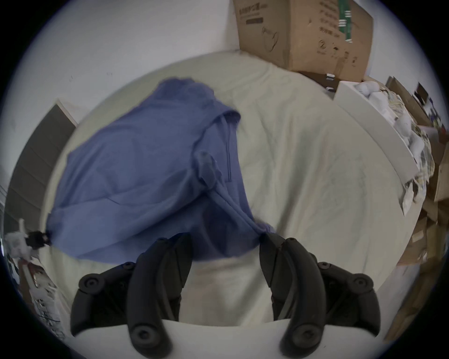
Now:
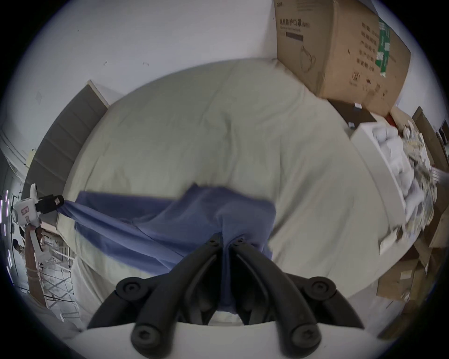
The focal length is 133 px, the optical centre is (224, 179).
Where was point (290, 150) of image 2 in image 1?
[271, 111]
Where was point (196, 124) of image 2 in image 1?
[154, 110]
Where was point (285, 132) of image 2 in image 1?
[261, 96]
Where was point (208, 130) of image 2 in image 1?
[167, 111]
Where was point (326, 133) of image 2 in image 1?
[307, 95]
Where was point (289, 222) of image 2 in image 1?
[299, 197]
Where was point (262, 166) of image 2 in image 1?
[240, 131]
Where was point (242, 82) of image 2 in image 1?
[205, 68]
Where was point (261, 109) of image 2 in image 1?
[227, 82]
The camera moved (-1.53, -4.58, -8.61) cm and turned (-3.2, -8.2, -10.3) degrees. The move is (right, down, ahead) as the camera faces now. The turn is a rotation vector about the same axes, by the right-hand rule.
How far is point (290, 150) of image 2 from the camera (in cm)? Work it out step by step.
Same point in image 1: (271, 111)
Lens distortion: too large to triangulate
Estimated depth ≈ 26.8 cm
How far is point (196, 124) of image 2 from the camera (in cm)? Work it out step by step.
Same point in image 1: (154, 110)
Lens distortion: too large to triangulate
Estimated depth ≈ 35.4 cm
